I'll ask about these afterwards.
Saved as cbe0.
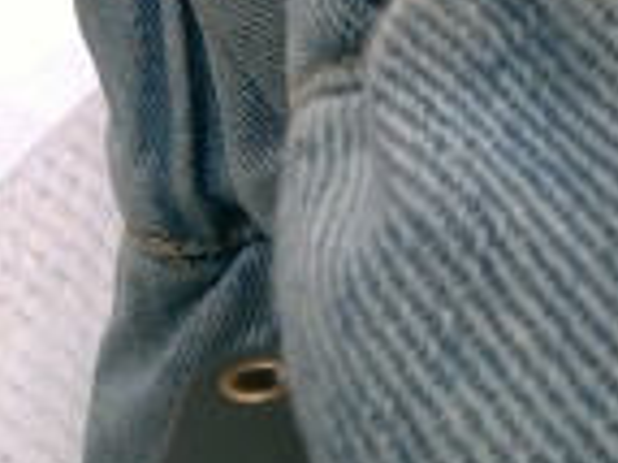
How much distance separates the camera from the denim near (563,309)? 5.4 centimetres
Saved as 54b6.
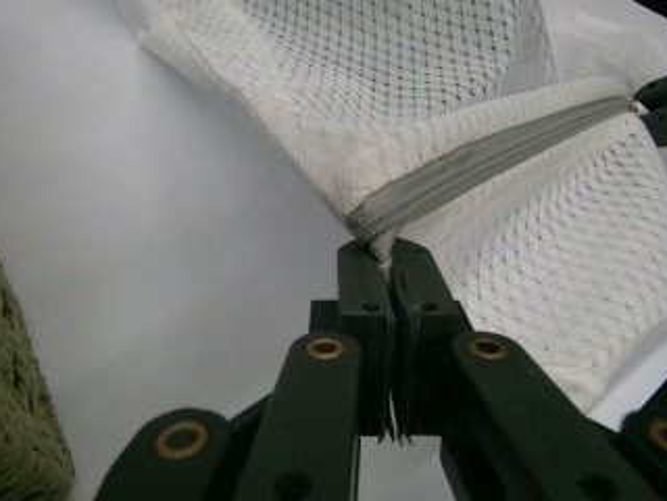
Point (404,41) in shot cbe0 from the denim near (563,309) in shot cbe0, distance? 1.9 centimetres
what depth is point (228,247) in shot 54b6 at 17.9 centimetres
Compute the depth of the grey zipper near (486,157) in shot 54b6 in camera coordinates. 15.6 centimetres
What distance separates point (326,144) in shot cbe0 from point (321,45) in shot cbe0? 0.8 centimetres
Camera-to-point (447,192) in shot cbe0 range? 5.6 centimetres
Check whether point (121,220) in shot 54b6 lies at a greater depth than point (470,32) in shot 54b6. no
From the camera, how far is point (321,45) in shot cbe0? 6.6 centimetres
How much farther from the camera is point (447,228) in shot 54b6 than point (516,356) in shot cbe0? 10.2 centimetres
